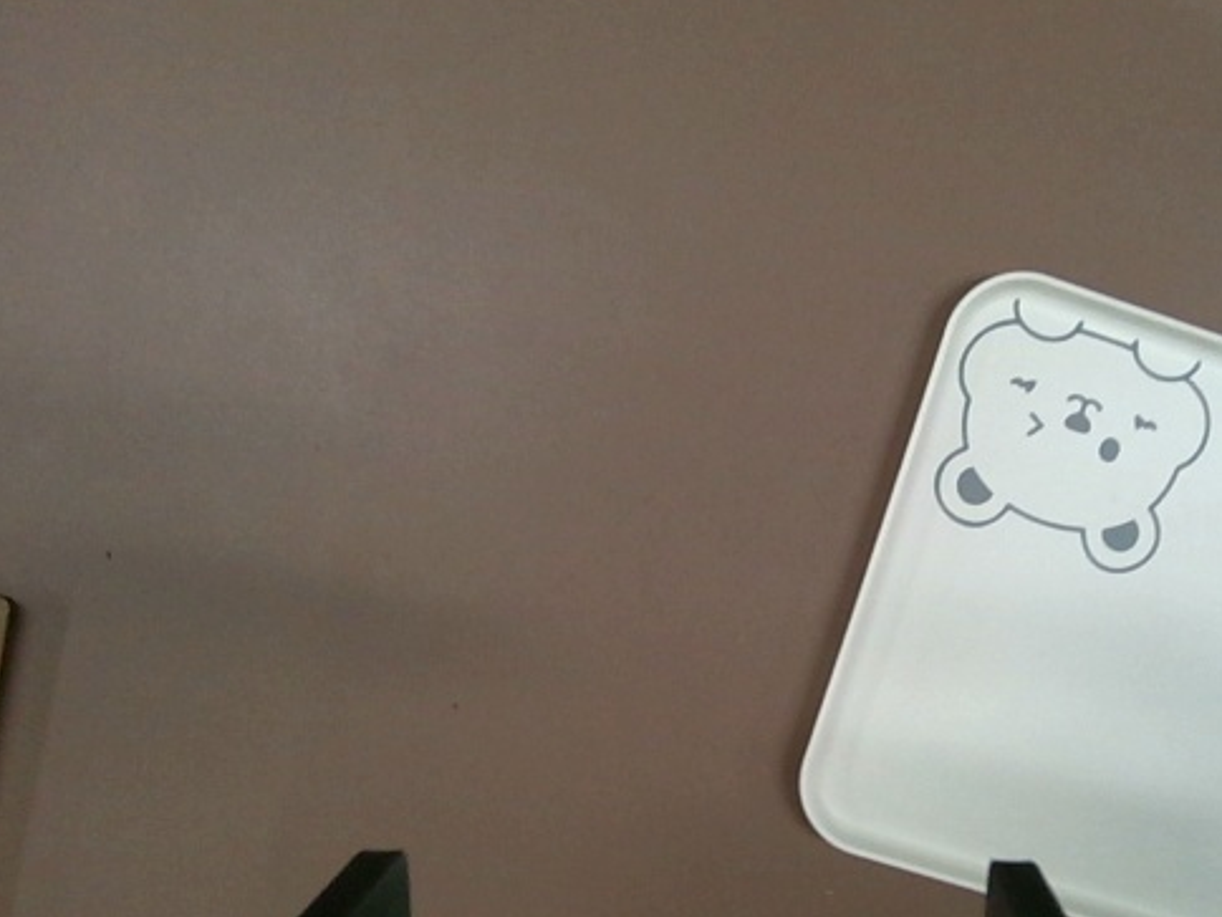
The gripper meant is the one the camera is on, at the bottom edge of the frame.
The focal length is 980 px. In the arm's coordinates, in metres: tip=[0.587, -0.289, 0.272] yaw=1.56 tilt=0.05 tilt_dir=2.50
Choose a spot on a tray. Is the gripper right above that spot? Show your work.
Tray: at (1203, 640)
Going straight down, the gripper lands at: (719, 654)
Gap right in the image ≈ 0.218 m
Gap up in the image ≈ 0.002 m
Image right, in the arm's axes = (cos(yaw), sin(yaw)) = (cos(1.56), sin(1.56)) = (0.011, 1.000)
Image up, in the arm's axes = (-sin(yaw), cos(yaw)) = (-1.000, 0.011)
Move = gap right × image right + gap up × image up = 0.218 × (0.011, 1.000) + 0.002 × (-1.000, 0.011) = (0.000, 0.218) m
Target = tip + move = (0.587, -0.289) + (0.000, 0.218) = (0.587, -0.071) m
Length of the move = √(0.000² + 0.218²) = 0.218 m
Lined up (within 0.02 m)? 0.218 ≥ 0.02, so no
